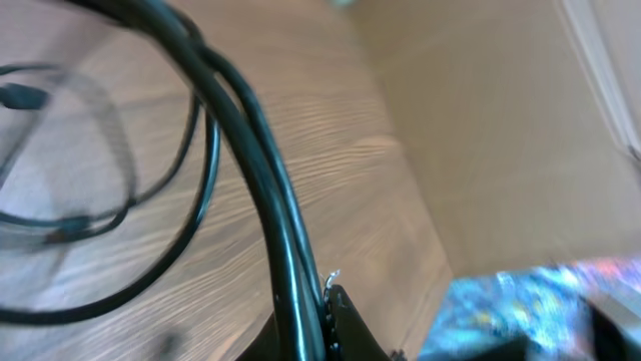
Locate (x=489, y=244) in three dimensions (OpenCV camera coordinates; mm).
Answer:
(423, 159, 816)

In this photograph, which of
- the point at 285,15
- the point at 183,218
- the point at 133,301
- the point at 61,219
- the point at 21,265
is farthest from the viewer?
the point at 285,15

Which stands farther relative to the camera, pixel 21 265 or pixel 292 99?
pixel 292 99

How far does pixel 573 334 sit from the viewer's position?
0.767 m

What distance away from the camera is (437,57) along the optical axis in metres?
0.787

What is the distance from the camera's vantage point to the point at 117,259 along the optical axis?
0.942 feet

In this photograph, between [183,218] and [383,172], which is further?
[383,172]

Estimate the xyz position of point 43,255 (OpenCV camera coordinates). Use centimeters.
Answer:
(-21.5, 5.7, 25.0)

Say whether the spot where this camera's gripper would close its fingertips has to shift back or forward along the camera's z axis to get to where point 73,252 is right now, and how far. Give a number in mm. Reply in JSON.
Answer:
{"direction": "forward", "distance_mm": 169}

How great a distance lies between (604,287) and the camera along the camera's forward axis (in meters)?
0.712

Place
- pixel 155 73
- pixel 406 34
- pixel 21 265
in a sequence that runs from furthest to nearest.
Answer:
pixel 406 34 → pixel 155 73 → pixel 21 265

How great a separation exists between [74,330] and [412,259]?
617 millimetres

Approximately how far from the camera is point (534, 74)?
688 millimetres

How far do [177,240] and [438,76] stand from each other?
70.8 cm

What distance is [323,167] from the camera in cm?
57.2

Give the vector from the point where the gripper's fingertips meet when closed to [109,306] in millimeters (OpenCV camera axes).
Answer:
(-177, 72, 176)

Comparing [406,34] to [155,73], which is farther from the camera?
[406,34]

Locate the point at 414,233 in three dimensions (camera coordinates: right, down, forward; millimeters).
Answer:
(219, 123, 770)

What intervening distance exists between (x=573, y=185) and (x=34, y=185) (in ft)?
2.907

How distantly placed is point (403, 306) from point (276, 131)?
0.411 metres

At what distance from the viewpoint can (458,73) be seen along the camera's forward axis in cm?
76.9

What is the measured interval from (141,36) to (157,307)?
0.986ft

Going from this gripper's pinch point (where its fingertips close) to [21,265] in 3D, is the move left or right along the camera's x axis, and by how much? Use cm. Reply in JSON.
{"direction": "left", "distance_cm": 22.1}

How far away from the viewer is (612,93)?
2.060 ft

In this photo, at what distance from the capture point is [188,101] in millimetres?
398

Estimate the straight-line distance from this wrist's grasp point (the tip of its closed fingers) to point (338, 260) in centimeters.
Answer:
44.0

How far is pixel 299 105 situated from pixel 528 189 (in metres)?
0.560
